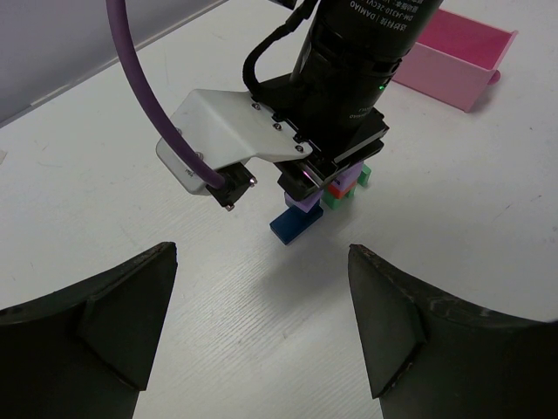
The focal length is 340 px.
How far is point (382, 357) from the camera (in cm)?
10.1
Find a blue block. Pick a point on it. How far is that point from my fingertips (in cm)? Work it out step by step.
Where the fingertips would meet: pixel (260, 251), depth: about 14.9 cm
Blue block: pixel (295, 222), depth: about 40.0 cm
Forward = object depth - fingertip depth = 40.0 - 14.9 = 25.1 cm
Right of the fingertips: about 3.2 cm
Down from the fingertips: about -0.6 cm
Distance = sqrt(forward^2 + right^2 + down^2) = sqrt(25.1^2 + 3.2^2 + (-0.6)^2) = 25.3 cm
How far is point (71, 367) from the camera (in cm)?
7.5
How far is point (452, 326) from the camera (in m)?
0.062
